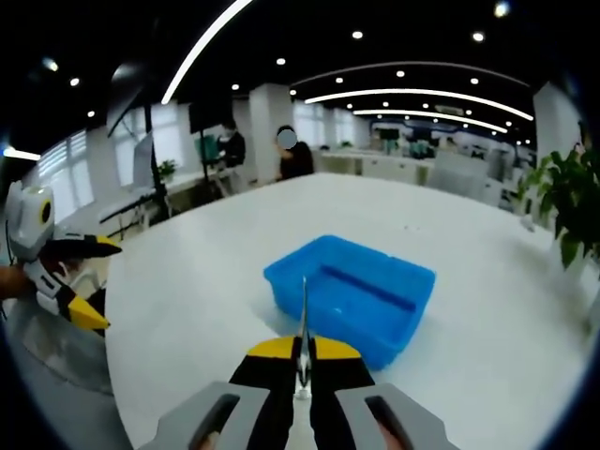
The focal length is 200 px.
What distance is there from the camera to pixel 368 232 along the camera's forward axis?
41.7cm

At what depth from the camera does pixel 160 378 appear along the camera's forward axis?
0.443ft

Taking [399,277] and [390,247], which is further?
[390,247]

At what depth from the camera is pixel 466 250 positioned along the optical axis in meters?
0.32

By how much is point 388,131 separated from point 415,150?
0.83m

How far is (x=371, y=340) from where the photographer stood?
0.14m

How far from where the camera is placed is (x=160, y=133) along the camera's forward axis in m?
2.84

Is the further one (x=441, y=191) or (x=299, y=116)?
(x=299, y=116)

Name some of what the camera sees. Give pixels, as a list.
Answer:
- tweezers [306, 314]

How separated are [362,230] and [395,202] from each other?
0.841 ft

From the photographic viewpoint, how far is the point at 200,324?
0.705ft

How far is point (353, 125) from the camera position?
4.77m

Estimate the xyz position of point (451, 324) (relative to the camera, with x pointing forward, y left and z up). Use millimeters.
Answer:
(180, -186, -108)

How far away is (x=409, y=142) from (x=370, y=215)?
4843 millimetres

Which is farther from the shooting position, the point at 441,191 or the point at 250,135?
the point at 250,135

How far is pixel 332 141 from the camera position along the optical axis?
5203mm

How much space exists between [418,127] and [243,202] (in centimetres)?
510.2

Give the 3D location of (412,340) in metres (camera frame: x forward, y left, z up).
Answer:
(0.176, -0.122, -0.114)
